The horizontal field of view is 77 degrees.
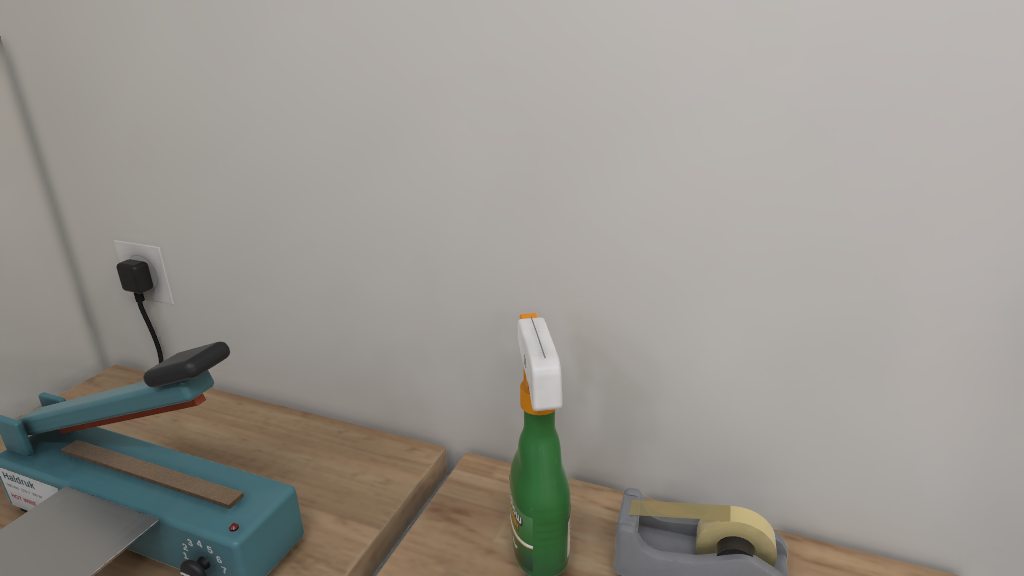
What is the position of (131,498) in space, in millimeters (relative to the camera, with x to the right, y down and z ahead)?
(-348, 193, 587)

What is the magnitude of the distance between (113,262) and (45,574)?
472mm

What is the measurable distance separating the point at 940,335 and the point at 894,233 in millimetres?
93

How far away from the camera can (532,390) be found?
1.648ft

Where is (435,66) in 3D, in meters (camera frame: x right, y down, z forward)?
(-0.069, -0.201, 0.582)

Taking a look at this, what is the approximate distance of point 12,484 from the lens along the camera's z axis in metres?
0.646

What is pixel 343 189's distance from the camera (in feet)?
2.209

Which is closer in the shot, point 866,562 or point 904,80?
point 904,80

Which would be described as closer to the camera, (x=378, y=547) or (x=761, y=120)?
(x=761, y=120)

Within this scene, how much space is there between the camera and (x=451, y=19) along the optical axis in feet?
1.835

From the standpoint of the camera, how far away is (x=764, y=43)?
18.76 inches

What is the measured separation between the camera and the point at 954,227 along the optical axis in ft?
1.561

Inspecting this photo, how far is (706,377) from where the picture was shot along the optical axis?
599mm

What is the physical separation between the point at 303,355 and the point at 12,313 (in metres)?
0.398

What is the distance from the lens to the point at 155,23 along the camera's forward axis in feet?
2.240

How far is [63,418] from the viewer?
1.995ft

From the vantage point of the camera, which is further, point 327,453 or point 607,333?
point 327,453

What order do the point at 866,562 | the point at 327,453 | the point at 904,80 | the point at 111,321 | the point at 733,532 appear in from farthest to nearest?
the point at 111,321
the point at 327,453
the point at 866,562
the point at 733,532
the point at 904,80

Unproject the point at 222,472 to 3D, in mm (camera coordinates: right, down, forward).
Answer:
(-279, 178, 618)

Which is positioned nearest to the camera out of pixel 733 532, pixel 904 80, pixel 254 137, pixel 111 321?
pixel 904 80

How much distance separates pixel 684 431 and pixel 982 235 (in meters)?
0.298

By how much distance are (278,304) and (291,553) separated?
0.294 meters

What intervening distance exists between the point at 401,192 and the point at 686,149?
283 millimetres
